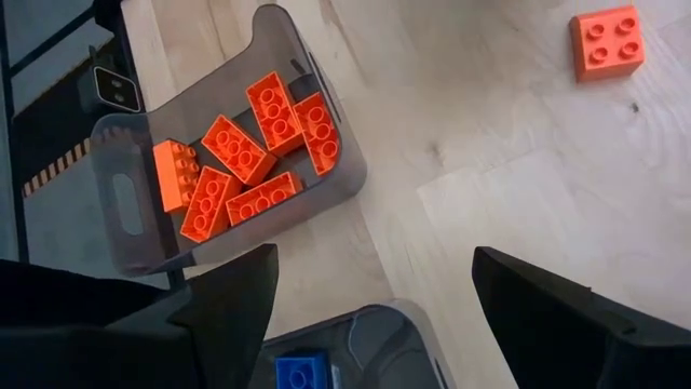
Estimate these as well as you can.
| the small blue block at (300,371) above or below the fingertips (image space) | Below |
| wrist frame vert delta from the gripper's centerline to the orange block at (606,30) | Up by 7.8 cm |
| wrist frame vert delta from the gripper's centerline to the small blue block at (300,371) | Down by 15.2 cm |
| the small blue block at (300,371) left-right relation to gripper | Left |
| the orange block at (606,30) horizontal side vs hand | Right |
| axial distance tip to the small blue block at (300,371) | 9.8 cm |
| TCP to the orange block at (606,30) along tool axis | 15.1 cm |
